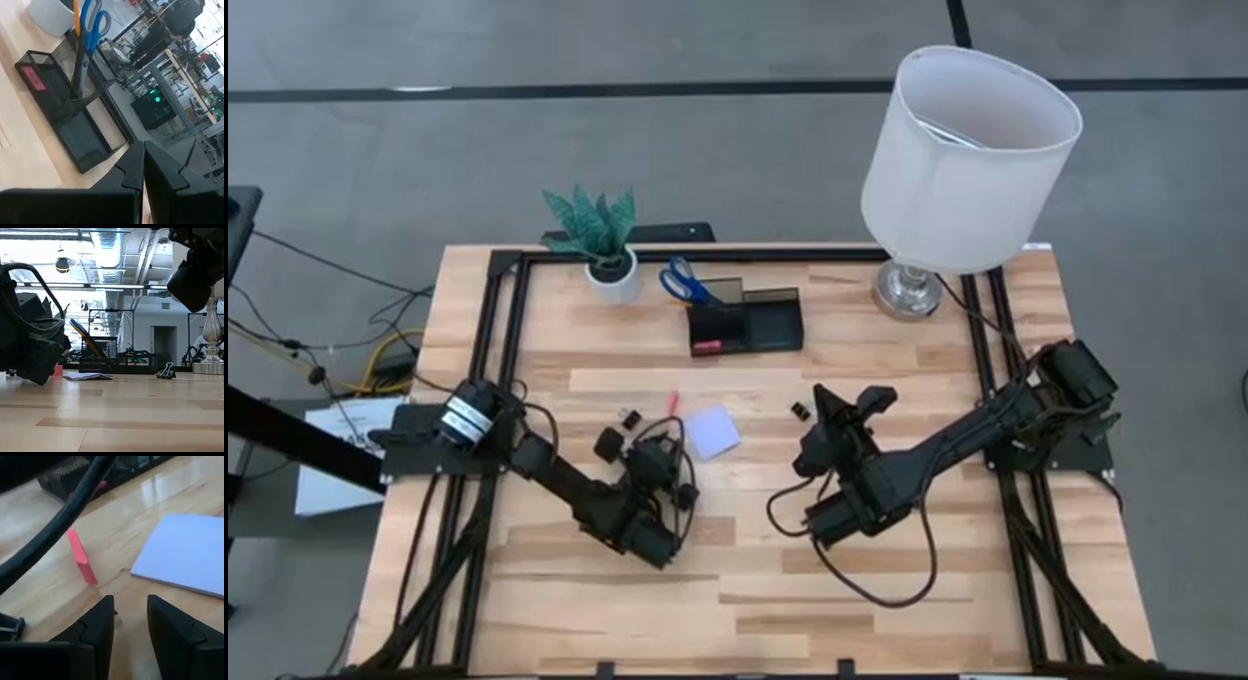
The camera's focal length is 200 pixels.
Measured from the camera, the point at <156, 71> is two hundred ninety-six centimetres away.
Measured from the camera, the point at <30, 144> is twenty-seven centimetres away.
Measured from the camera, the point at <113, 53> is three hundred twenty-seven centimetres away.
Measured from the camera, the point at <192, 82> is two hundred seventy-one centimetres away.
Measured from the camera, the point at <168, 134> is three hundred twenty-two centimetres away.
Measured from the camera, the point at <216, 163> is four hundred thirty-one centimetres away.
